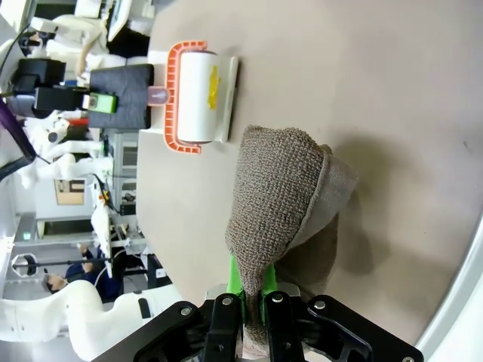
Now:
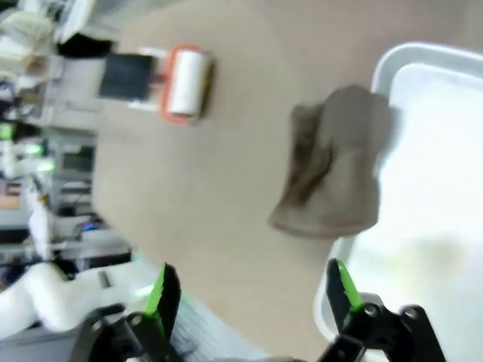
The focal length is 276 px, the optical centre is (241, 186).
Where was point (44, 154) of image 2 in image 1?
[104, 151]
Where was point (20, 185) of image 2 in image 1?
[84, 181]
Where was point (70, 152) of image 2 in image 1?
[129, 147]
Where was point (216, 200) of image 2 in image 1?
hidden
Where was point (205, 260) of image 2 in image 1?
hidden
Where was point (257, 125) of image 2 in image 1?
hidden
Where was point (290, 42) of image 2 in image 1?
[341, 23]
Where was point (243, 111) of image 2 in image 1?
hidden
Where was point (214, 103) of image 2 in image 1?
[239, 124]
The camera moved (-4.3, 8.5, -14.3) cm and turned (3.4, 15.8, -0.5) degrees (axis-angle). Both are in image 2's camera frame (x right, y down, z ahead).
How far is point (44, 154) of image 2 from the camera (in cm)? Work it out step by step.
In image 1: (104, 151)
Lens distortion: too large to triangulate
Depth ≈ 181.0 cm
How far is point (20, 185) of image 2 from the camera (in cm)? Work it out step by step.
In image 1: (84, 181)
Lens distortion: too large to triangulate
Depth ≈ 214.2 cm
